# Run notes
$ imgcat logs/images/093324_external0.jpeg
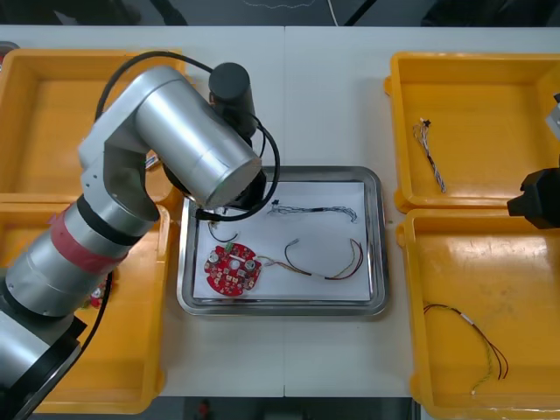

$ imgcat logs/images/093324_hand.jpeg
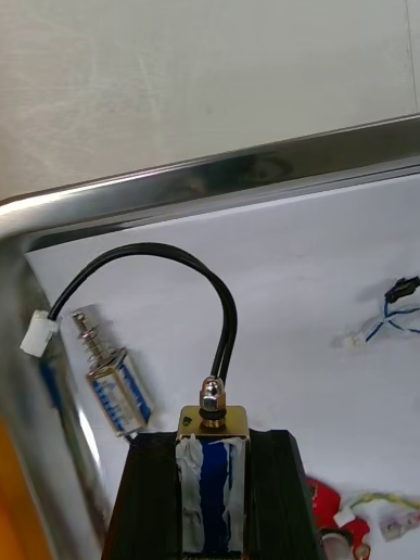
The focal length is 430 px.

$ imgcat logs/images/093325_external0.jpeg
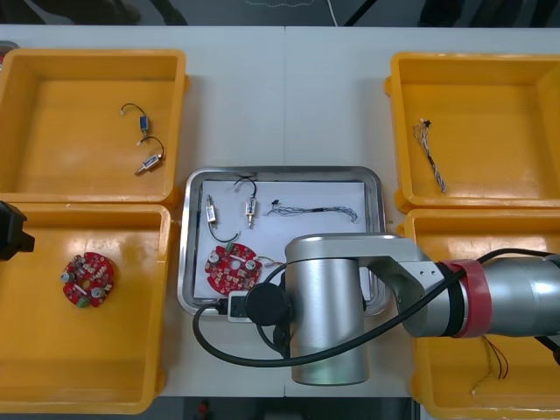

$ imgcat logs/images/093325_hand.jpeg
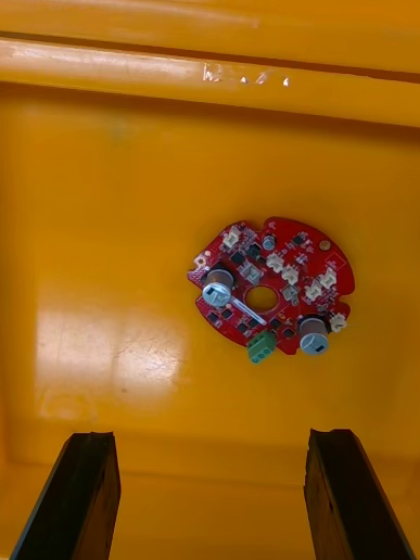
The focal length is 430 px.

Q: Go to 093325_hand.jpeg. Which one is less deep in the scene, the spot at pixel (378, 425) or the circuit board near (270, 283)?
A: The circuit board near (270, 283)
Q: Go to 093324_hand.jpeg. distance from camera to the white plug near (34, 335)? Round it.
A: 6 in
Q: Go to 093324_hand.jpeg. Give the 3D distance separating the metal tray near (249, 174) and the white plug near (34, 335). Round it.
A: 4 in
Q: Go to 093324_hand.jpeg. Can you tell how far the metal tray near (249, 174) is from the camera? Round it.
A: 5 in
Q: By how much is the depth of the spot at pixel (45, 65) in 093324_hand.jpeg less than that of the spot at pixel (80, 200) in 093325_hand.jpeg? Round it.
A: 4 in
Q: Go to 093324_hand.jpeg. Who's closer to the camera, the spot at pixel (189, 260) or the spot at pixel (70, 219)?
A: The spot at pixel (70, 219)
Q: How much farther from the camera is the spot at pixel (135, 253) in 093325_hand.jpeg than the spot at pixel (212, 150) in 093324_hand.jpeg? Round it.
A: 4 in
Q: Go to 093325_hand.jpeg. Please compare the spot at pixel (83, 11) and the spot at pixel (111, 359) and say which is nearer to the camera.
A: The spot at pixel (83, 11)
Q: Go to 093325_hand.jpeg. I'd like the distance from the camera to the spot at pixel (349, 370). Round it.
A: 11 in
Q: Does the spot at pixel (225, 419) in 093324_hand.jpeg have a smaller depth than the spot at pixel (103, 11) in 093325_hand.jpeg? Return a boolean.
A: True
